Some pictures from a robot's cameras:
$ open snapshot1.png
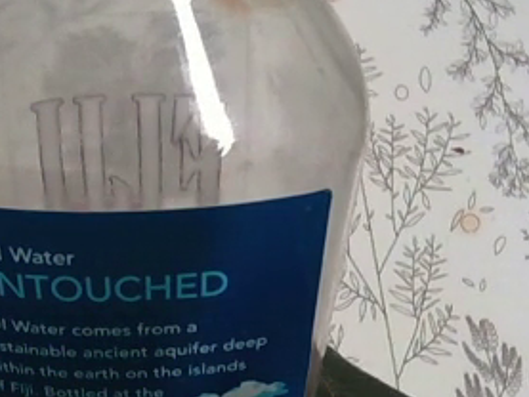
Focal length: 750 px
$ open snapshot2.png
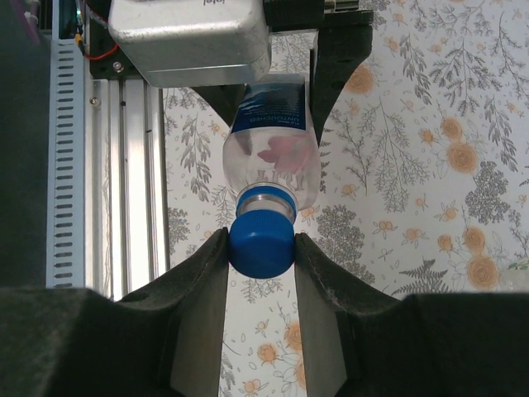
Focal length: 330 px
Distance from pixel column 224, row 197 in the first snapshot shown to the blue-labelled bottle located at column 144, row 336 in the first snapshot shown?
0.018 m
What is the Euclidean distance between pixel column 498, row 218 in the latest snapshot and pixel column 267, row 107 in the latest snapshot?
0.379 m
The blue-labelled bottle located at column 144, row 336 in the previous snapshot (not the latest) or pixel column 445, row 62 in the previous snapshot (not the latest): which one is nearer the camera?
the blue-labelled bottle located at column 144, row 336 in the previous snapshot (not the latest)
